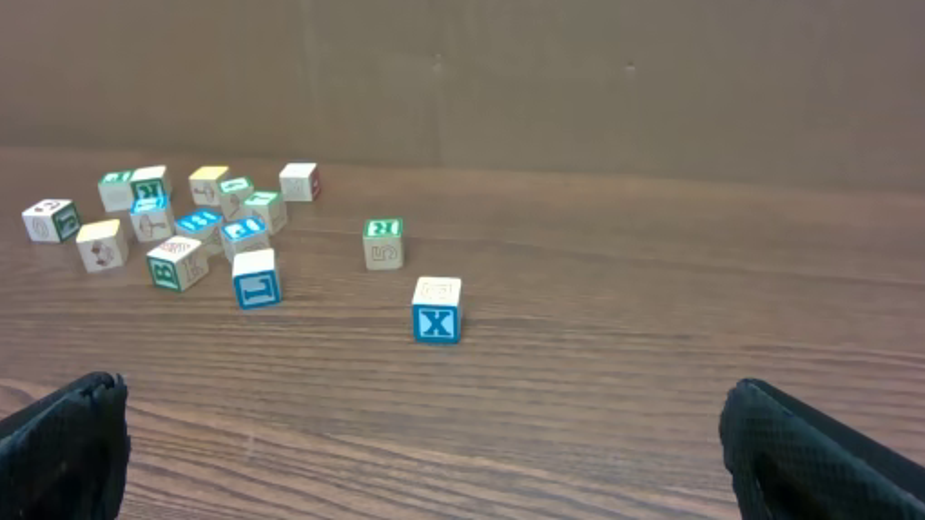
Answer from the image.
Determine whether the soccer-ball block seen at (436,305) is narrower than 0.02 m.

nope

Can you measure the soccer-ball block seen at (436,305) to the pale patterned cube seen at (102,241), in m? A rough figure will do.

0.29

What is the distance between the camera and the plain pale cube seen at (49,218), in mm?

523

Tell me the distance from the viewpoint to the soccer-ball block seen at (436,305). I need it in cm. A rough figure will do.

38

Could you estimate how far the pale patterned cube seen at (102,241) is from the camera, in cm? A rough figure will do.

48

